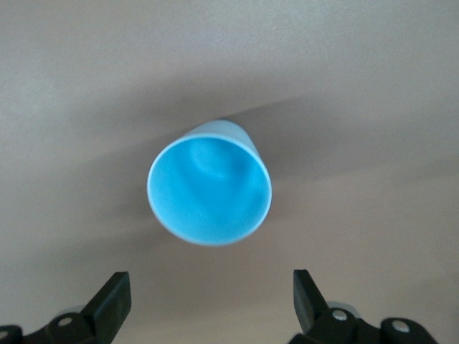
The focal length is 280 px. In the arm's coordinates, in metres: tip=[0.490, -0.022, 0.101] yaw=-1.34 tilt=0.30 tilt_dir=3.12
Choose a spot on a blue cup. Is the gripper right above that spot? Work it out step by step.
Blue cup: at (209, 191)
Going straight down, the gripper lands at: (217, 246)
Gap right in the image ≈ -0.012 m
Gap up in the image ≈ 0.013 m
Image right, in the arm's axes = (cos(yaw), sin(yaw)) = (cos(-1.34), sin(-1.34)) = (0.229, -0.973)
Image up, in the arm's axes = (-sin(yaw), cos(yaw)) = (0.973, 0.229)
Move = gap right · image right + gap up · image up = -0.012 · (0.229, -0.973) + 0.013 · (0.973, 0.229) = (0.010, 0.015) m
New position = tip + move = (0.490, -0.022) + (0.010, 0.015) = (0.500, -0.007) m
Length of the move = √(0.010² + 0.015²) = 0.018 m
Lined up (within 0.02 m)? 0.018 < 0.02, so yes
